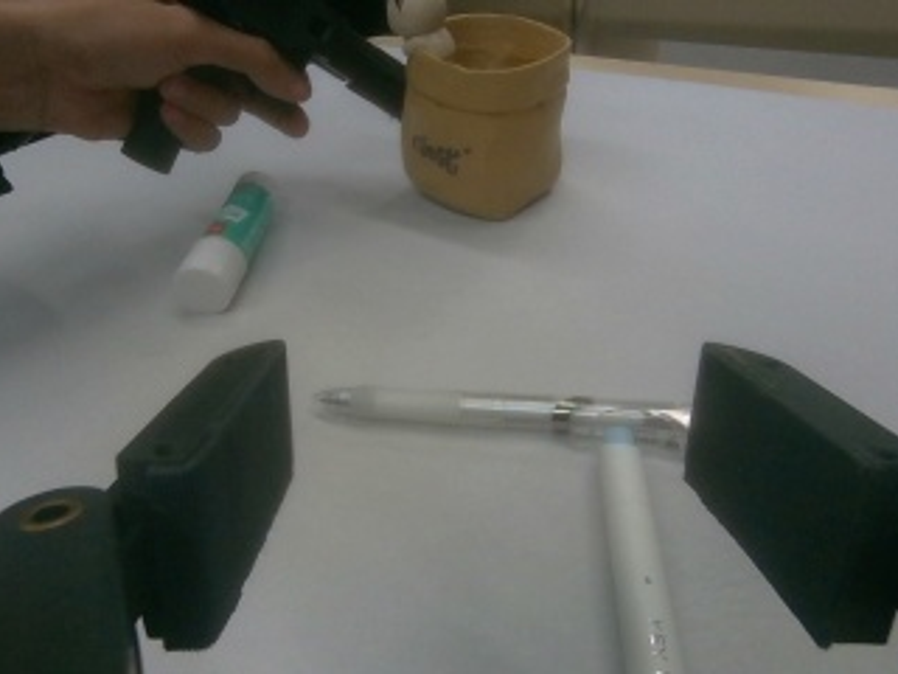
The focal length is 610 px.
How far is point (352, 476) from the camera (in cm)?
19.7
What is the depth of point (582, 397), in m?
0.21
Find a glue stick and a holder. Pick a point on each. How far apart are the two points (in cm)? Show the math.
Glue stick: pixel (225, 254), depth: about 27.4 cm
Holder: pixel (486, 119), depth: about 28.0 cm
Difference across the image: about 13.4 cm
Depth difference = 28.0 - 27.4 = 0.6 cm
Distance = sqrt(difference across the image^2 + depth difference^2) = sqrt(13.4^2 + 0.6^2) = 13.4 cm
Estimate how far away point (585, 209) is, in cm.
31.2
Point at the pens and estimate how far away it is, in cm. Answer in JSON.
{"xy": [500, 408], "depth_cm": 21.1}
